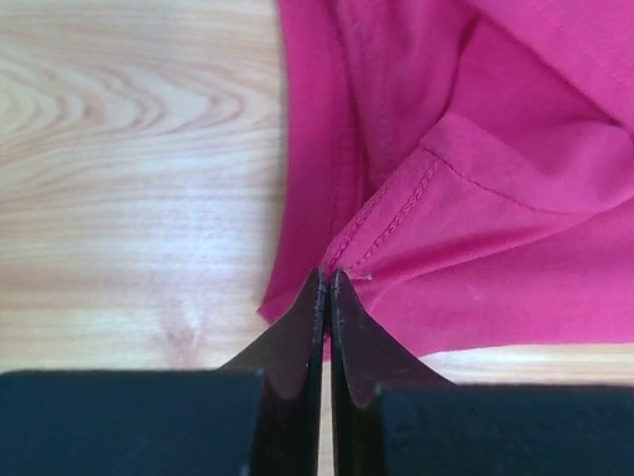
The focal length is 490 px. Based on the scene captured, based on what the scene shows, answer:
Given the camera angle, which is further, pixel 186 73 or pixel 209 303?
pixel 209 303

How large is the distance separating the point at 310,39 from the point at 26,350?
165mm

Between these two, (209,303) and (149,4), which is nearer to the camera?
(149,4)

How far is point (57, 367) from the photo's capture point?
0.20m

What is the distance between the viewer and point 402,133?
7.29 inches

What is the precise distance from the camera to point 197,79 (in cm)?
18.0

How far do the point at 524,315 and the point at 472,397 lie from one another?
0.19m

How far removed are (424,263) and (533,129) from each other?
0.223 ft

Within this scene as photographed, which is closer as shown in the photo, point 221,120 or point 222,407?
point 222,407

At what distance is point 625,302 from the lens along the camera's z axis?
200 mm

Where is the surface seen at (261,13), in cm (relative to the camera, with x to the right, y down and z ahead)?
(-2.0, -8.2, 17.6)

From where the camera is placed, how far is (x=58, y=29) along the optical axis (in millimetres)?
173

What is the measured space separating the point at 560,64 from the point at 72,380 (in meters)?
0.20

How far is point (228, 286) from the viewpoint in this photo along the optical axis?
19.9cm

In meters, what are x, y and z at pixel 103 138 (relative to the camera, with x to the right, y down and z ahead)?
(-0.080, -0.037, 0.183)

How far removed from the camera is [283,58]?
18.0cm

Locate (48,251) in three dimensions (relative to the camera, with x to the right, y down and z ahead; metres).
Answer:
(-0.104, 0.005, 0.191)

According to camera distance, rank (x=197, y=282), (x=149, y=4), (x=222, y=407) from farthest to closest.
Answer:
(x=197, y=282)
(x=149, y=4)
(x=222, y=407)

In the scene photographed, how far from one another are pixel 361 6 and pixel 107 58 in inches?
3.72

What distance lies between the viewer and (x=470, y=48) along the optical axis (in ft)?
0.59

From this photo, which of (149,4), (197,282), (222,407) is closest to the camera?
(222,407)

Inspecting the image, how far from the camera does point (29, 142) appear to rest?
7.14 inches

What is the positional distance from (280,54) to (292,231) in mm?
67
